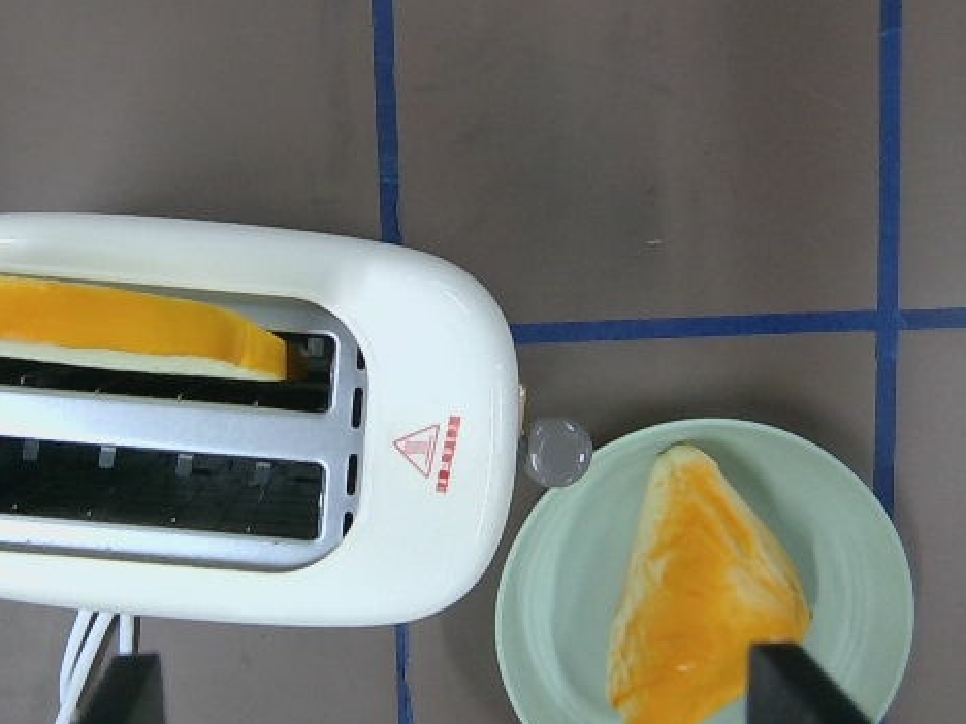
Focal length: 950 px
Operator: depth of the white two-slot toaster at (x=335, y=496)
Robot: 31 cm.
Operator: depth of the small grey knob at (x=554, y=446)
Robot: 32 cm.
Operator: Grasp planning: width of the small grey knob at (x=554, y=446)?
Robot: I'd put it at 2 cm.
